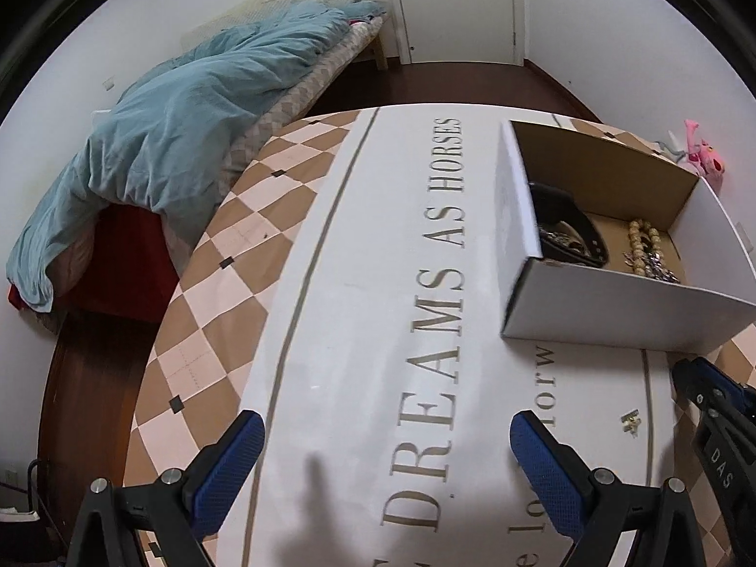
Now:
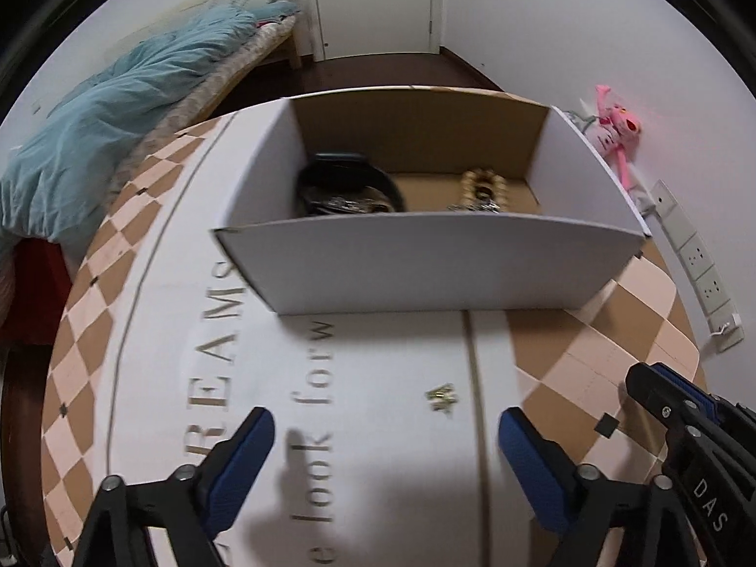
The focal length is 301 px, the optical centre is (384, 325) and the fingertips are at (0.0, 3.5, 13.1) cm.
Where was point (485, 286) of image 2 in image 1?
[662, 335]
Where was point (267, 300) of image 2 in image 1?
[508, 323]
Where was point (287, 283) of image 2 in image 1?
[546, 313]
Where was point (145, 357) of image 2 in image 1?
[329, 363]
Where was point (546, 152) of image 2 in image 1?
[691, 216]
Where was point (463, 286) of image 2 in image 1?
[650, 333]
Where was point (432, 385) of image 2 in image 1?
[625, 411]
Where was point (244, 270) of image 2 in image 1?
[517, 296]
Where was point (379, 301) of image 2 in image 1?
[597, 336]
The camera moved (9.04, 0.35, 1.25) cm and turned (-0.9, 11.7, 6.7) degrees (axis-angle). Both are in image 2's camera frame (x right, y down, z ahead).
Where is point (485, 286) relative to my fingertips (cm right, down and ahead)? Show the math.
In image 1: (662, 335)
Lens distortion: too large to triangulate
Depth by eye: about 13.3 cm
Right of the camera: about 4.7 cm
Down from the camera: about -1.8 cm
Offset = (right, down, depth) - fingertips = (4.7, -1.8, 13.3) - (0.0, 3.5, 13.1) = (4.7, -5.3, 0.2) cm
Between the fingers? no
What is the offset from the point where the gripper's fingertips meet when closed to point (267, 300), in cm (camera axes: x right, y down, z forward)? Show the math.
In image 1: (508, 323)
Lens distortion: too large to triangulate
Depth by eye: about 14.1 cm
Right of the camera: about -5.8 cm
Down from the camera: about -1.2 cm
Offset = (right, down, depth) - fingertips = (-5.8, -1.2, 14.1) - (0.0, 3.5, 13.1) = (-5.8, -4.7, 1.0) cm
Between the fingers? no
